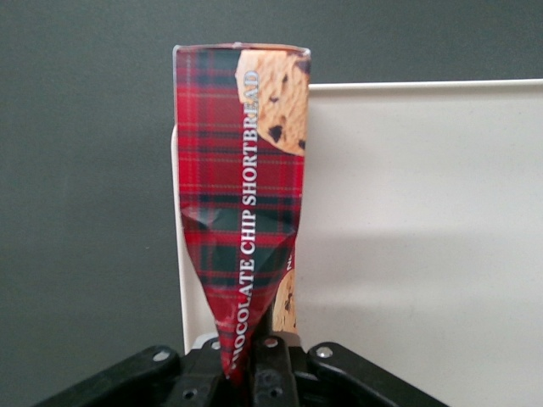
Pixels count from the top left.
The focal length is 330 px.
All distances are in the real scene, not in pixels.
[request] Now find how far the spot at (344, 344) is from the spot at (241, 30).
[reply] around 20.9 centimeters
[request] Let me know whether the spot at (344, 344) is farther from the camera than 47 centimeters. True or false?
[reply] false
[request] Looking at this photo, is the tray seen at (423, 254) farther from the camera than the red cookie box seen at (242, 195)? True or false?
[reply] true
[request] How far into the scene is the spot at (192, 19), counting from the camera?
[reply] around 19.6 centimeters
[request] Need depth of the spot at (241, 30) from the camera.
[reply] around 19.7 centimeters
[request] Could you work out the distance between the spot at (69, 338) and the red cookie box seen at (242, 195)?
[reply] around 19.3 centimeters
